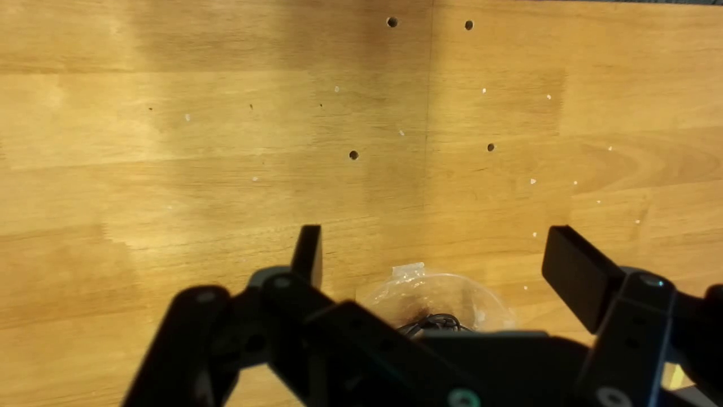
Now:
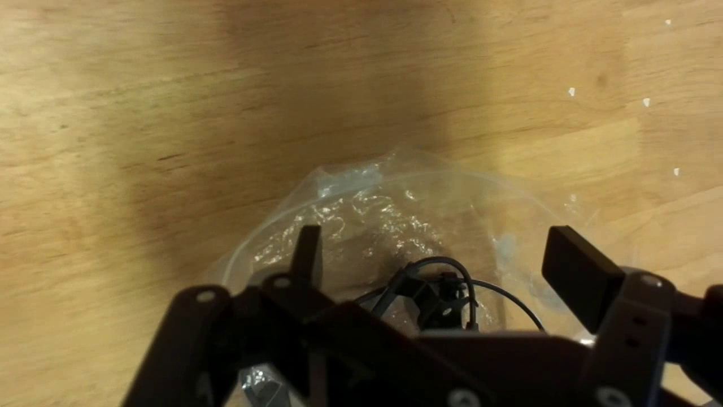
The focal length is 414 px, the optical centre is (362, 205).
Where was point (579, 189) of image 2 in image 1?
[529, 284]
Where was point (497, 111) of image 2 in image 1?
[491, 242]
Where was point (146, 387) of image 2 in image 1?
on the gripper
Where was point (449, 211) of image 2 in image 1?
[455, 288]
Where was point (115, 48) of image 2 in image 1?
[318, 206]
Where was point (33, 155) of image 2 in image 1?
[275, 249]
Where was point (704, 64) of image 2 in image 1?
[617, 223]
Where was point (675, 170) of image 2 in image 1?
hidden
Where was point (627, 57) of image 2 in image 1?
[570, 218]
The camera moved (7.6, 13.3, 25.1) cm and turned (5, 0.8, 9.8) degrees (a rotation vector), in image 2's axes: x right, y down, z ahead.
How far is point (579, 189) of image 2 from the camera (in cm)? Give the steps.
Same point in image 1: (529, 284)
Lens distortion: small
Corrected for the turn = (529, 284) rotated by (-5, -0.8, -9.8) degrees = (539, 292)
Disparity in y = 292 - 189 = 103 px
Pixels from centre = 292 - 205 = 87 px
Depth = (focal length * move down - pixels from centre * move ahead) / disparity = (414 * 13.3 - 87 * 25.1) / 103 = (5506.2 - 2183.7) / 103 = 3322.5 / 103 = 32.3 cm
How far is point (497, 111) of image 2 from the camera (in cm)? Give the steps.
Same point in image 1: (491, 242)
Lens distortion: small
Corrected for the turn = (491, 242) rotated by (-5, -0.8, -9.8) degrees = (493, 256)
Disparity in y = 256 - 111 = 145 px
Pixels from centre = 256 - 205 = 51 px
Depth = (focal length * move down - pixels from centre * move ahead) / disparity = (414 * 13.3 - 51 * 25.1) / 145 = (5506.2 - 1280.1) / 145 = 4226.1 / 145 = 29.1 cm
